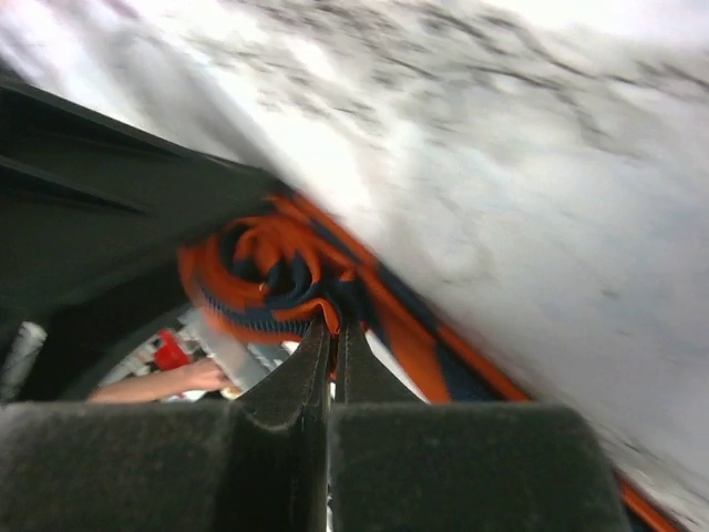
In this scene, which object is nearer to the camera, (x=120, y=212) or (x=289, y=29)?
(x=289, y=29)

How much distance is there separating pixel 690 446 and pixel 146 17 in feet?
0.634

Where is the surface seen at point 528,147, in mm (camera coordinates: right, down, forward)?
(29, -20, 73)

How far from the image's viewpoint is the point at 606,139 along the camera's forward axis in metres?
0.063

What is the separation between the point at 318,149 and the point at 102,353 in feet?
0.349

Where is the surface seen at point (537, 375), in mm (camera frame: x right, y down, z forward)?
(47, 28, 112)

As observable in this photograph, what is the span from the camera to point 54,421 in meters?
0.034

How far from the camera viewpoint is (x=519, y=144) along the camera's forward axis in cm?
7.4

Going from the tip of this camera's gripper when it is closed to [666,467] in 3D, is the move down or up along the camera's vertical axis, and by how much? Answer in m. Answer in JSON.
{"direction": "down", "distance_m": 0.026}

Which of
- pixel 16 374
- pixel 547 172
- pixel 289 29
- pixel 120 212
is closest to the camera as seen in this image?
pixel 547 172

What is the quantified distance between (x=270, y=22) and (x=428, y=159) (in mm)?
50

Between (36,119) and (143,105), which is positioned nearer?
(36,119)

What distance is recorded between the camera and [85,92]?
271 millimetres

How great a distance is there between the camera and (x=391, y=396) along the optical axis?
0.081 meters

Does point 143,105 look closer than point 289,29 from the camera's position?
No

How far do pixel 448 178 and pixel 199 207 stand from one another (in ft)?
0.259

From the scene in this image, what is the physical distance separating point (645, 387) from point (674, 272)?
32 millimetres

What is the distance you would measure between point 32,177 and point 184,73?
6.1 centimetres

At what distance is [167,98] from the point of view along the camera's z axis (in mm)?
178

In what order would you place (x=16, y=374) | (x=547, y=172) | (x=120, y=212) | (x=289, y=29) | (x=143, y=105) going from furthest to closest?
(x=143, y=105) → (x=16, y=374) → (x=120, y=212) → (x=289, y=29) → (x=547, y=172)

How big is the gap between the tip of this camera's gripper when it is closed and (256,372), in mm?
408

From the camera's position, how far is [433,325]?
13.1 centimetres

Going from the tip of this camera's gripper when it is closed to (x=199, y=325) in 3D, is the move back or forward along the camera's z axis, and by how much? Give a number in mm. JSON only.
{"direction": "forward", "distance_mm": 543}

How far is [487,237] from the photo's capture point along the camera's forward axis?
9.3 cm

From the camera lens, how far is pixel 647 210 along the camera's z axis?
65 mm

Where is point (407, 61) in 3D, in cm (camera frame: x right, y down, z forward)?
(0.9, -3.8, 8.0)

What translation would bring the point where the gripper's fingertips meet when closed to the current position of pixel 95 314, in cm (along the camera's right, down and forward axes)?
(-8.9, -0.3, 0.8)
